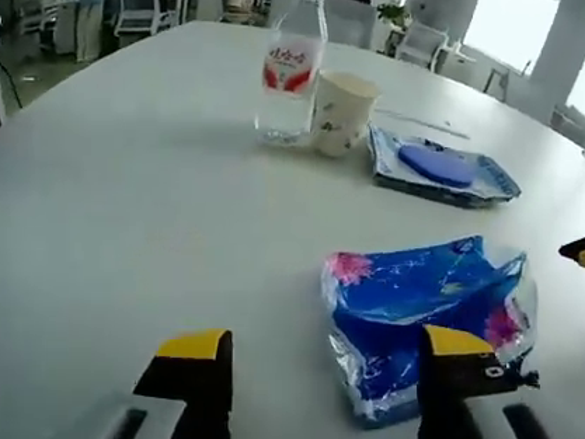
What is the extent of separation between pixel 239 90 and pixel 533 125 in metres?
1.111

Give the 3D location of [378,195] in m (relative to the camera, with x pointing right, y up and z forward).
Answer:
(0.082, 0.023, 0.277)

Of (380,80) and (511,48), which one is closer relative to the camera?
(380,80)

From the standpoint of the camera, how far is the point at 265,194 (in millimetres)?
249

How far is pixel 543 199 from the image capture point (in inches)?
14.32

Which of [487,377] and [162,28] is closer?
[487,377]

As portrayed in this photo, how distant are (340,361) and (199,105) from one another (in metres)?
0.333

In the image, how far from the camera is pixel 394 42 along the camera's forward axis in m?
2.806

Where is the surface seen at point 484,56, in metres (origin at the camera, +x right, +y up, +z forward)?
(2.389, 2.053, 2.742)

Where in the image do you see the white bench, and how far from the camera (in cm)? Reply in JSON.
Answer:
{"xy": [77, 219], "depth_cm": 18.7}

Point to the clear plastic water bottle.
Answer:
(292, 61)

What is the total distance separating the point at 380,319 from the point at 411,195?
0.608ft

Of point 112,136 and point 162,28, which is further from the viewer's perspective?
point 162,28

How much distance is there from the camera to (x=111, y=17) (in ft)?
7.601

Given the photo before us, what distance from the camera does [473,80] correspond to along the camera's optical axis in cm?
272.5

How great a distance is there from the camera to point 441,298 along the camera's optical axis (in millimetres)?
149

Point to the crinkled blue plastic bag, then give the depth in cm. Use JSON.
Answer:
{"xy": [425, 317], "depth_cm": 13.9}

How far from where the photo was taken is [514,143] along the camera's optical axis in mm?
533

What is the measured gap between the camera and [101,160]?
0.784 ft

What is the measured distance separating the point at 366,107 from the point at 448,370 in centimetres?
24.4
